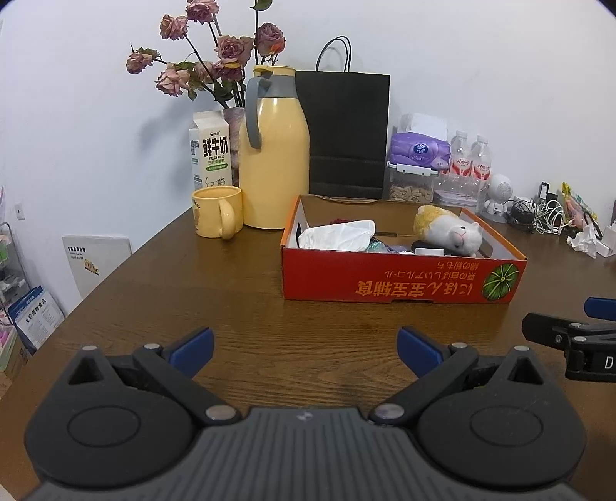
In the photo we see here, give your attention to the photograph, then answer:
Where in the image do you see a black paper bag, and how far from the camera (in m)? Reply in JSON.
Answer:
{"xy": [346, 134], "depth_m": 0.587}

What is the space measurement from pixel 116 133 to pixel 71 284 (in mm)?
784

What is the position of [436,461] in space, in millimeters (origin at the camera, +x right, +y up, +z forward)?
(25, -39, 41)

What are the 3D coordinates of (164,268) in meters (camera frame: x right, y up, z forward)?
(-0.217, -0.016, 0.405)

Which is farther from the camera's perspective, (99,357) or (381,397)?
(381,397)

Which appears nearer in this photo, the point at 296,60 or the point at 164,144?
the point at 296,60

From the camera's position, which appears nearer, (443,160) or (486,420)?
(486,420)

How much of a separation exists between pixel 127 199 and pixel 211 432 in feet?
3.223

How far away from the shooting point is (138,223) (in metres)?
0.850

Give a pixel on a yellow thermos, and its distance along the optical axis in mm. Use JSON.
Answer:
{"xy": [275, 161], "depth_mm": 486}

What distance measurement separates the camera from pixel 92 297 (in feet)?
1.065

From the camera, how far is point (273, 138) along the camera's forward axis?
465 millimetres

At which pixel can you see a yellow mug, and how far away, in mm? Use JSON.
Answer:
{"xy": [217, 209], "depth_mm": 476}

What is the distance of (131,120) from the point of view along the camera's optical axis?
0.694 m

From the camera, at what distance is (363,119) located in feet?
1.849

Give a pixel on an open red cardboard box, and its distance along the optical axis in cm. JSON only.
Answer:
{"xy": [400, 279], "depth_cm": 31.9}

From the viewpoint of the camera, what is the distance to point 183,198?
0.798m

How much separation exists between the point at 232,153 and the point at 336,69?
340 mm

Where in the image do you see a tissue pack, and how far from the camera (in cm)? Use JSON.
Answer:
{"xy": [419, 150], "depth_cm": 55.3}

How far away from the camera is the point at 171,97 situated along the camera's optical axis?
2.173 feet

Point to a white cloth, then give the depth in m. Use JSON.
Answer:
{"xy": [338, 234], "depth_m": 0.362}

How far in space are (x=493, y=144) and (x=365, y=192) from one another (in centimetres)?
42.9

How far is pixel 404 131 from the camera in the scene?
61.0 cm
